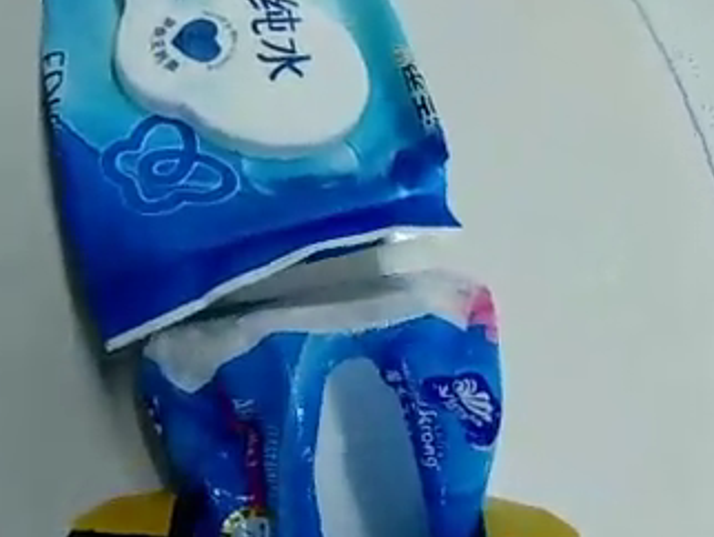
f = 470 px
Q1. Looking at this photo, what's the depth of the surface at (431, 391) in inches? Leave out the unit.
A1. 3.9

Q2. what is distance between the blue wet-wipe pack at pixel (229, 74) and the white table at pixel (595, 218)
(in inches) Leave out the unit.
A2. 6.7

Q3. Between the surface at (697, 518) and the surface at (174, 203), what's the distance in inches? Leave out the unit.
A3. 12.3

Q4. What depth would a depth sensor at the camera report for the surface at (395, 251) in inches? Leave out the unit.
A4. 6.5

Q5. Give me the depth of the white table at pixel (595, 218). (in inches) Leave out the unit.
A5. 7.9

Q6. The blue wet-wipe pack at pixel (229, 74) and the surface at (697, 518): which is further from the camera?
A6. surface at (697, 518)

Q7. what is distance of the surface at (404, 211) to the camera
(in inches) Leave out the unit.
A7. 4.7

